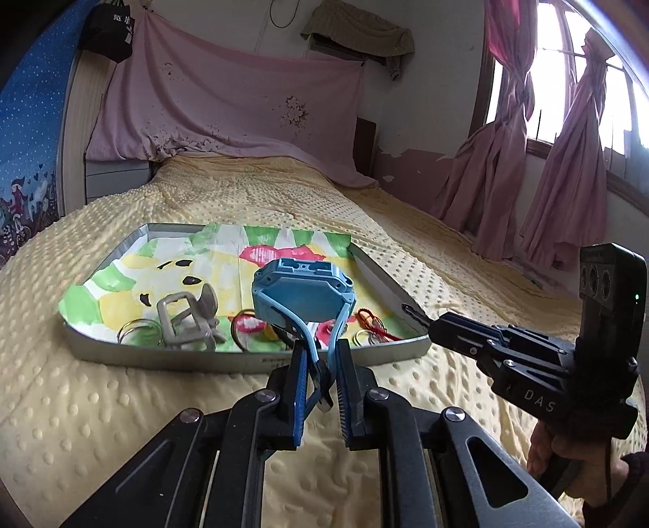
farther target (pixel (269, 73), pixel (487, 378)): pixel (269, 73)
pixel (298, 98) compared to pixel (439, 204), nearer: pixel (439, 204)
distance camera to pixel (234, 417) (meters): 0.063
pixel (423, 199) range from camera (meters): 1.322
